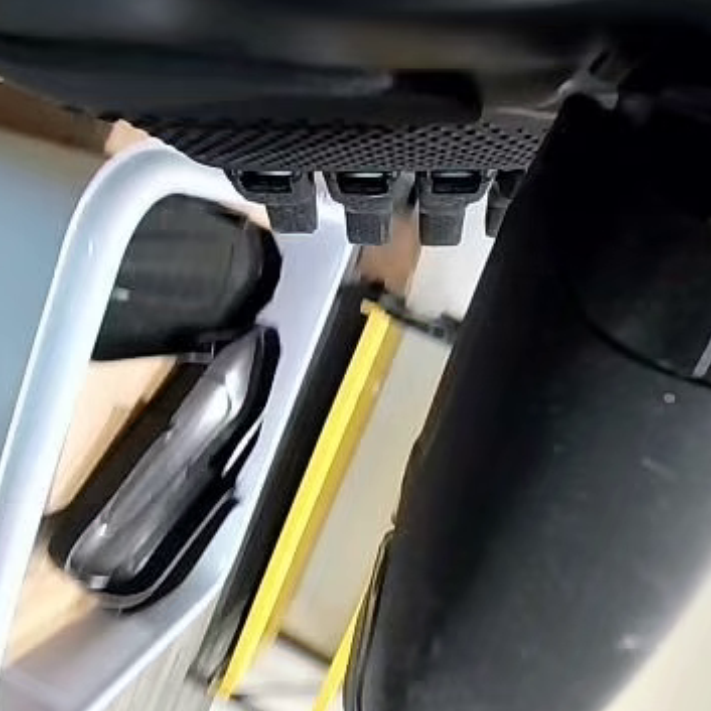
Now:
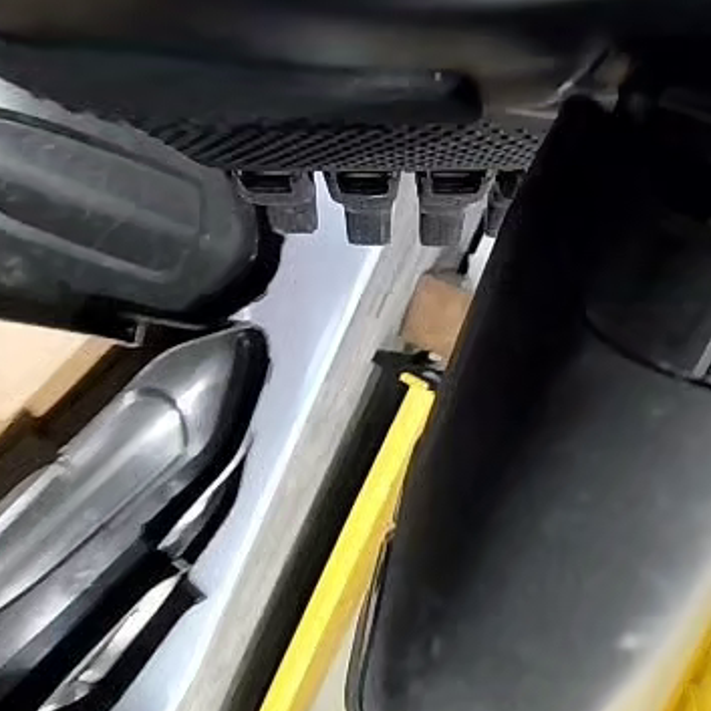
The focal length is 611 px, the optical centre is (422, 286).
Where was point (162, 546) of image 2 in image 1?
[222, 475]
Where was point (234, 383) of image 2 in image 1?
[257, 364]
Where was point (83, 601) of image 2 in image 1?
[176, 512]
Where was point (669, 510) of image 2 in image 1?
on the gripper
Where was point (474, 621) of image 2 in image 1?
on the gripper
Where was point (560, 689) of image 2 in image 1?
on the gripper
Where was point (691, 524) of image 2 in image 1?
on the gripper
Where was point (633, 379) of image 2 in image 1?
on the gripper
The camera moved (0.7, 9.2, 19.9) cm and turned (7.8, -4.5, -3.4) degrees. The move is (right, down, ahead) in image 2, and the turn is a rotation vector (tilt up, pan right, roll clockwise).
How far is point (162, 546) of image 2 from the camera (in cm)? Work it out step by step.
Same point in image 1: (222, 475)
Lens distortion: small
Corrected for the turn = (222, 475) rotated by (-7.8, 4.5, 3.4) degrees = (252, 554)
Parallax in x = 252 − 162 = 90 px
Pixels from centre = 252 − 422 = -170 px
Depth = (focal length × move right − pixels from centre × move ahead) ÷ parallax = (611 × 0.7 − (-170) × 19.9) ÷ 90 = (427.7 − (-3383)) ÷ 90 = 3810.7 ÷ 90 = 42.3 cm
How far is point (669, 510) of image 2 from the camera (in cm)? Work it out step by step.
Same point in image 1: it moves with the camera, so can't triangulate
Depth by eye ≈ 6.4 cm
